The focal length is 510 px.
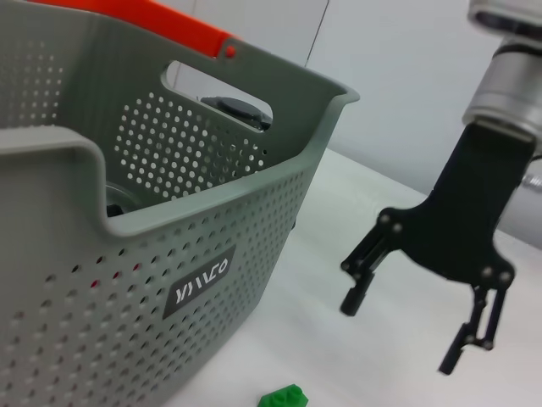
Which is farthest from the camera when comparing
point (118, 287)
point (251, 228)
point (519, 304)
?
point (519, 304)

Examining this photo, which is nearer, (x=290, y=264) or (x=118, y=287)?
(x=118, y=287)

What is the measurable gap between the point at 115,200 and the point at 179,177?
67mm

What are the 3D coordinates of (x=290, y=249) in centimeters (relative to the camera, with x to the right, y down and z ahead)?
(2.6, 4.5, 53.7)

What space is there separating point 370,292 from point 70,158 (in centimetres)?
41.6

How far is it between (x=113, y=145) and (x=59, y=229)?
341 mm

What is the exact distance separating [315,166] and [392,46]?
2.009 ft

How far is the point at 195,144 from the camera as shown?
1.481ft

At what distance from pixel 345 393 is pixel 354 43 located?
696 millimetres

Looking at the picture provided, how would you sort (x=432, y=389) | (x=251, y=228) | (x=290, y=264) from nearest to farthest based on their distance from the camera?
(x=251, y=228), (x=432, y=389), (x=290, y=264)

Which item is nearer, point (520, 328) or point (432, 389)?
point (432, 389)

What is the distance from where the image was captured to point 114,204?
0.442 metres

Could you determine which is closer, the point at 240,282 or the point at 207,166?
the point at 240,282

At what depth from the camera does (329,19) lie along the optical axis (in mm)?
922

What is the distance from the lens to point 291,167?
0.288 metres

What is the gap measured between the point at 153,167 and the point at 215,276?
0.755 feet

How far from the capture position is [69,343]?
18.6cm

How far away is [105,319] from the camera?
7.79 inches

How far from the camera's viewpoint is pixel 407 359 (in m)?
0.431

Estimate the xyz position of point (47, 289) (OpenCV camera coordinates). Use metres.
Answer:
(-0.068, 0.026, 0.163)

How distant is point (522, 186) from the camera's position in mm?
858

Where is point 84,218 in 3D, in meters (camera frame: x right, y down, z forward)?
(-0.055, 0.003, 0.157)

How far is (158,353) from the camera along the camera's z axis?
25.2 cm
